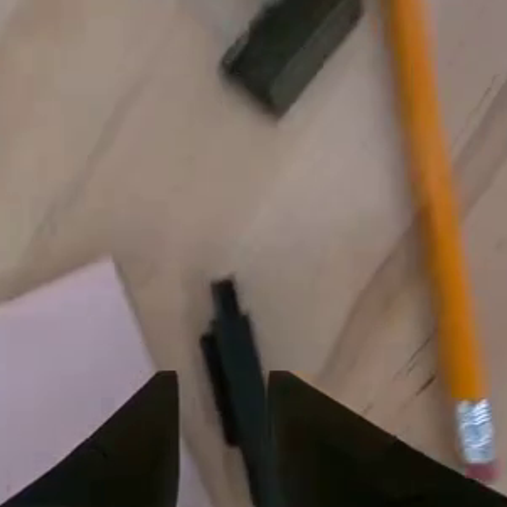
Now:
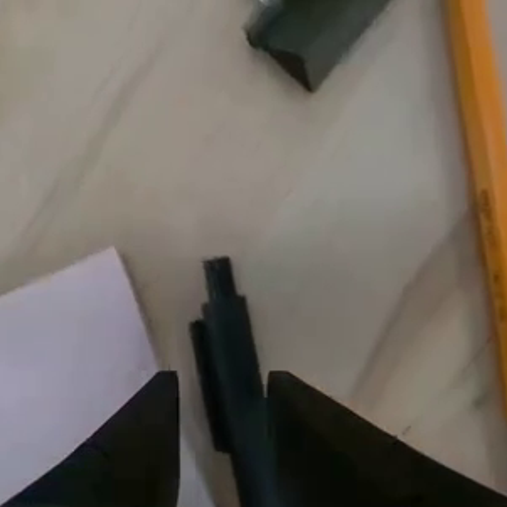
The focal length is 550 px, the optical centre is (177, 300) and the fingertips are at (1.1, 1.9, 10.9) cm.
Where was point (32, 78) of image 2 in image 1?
[33, 107]
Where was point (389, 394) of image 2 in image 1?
[352, 380]
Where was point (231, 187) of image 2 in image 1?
[209, 204]
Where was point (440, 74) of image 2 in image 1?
[389, 102]
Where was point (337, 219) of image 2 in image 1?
[301, 232]
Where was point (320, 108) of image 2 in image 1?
[286, 131]
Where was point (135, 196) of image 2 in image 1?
[125, 212]
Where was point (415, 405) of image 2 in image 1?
[374, 389]
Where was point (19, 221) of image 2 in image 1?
[23, 236]
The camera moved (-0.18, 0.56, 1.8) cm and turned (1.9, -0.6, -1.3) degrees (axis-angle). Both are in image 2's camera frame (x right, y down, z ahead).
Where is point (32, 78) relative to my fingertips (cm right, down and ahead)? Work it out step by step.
Same point in image 1: (33, 107)
Lens distortion: small
Without the rotation = (33, 107) rotated by (-1.9, 0.6, 1.3) degrees = (45, 125)
Disparity in y = 125 - 78 = 47 px
Pixels from centre = 125 - 300 = -175 px
Depth = (focal length × move down - pixels from centre × move ahead) / disparity = (550 × 0.56 - (-175) × 1.8) / 47 = (308 - (-315)) / 47 = 623 / 47 = 13.3 cm
Right of the camera = (x - centre x) × depth / focal length = (32 - 177) × 13.3 / 550 = -3.5 cm
Down from the camera = (y - centre y) × depth / focal length = (78 - 300) × 13.3 / 550 = -5.4 cm
From the fingertips = (right, down, depth) - fingertips = (-3.5, -5.4, 13.3) - (1.1, 1.9, 10.9) = (-4.6, -7.3, 2.4) cm
Would closing now pinch that exact spot? no
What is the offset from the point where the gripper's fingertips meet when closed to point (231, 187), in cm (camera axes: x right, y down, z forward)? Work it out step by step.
Same point in image 1: (209, 204)
Lens distortion: small
Without the rotation = (209, 204) rotated by (-1.9, 0.6, 1.3) degrees = (217, 223)
Disparity in y = 223 - 187 = 36 px
Pixels from centre = 223 - 300 = -77 px
Depth = (focal length × move down - pixels from centre × move ahead) / disparity = (550 × 0.56 - (-77) × 1.8) / 36 = (308 - (-138.6)) / 36 = 446.6 / 36 = 12.4 cm
Right of the camera = (x - centre x) × depth / focal length = (231 - 177) × 12.4 / 550 = 1.2 cm
Down from the camera = (y - centre y) × depth / focal length = (187 - 300) × 12.4 / 550 = -2.5 cm
From the fingertips = (right, down, depth) - fingertips = (1.2, -2.5, 12.4) - (1.1, 1.9, 10.9) = (0.1, -4.4, 1.5) cm
Would closing now pinch that exact spot? no
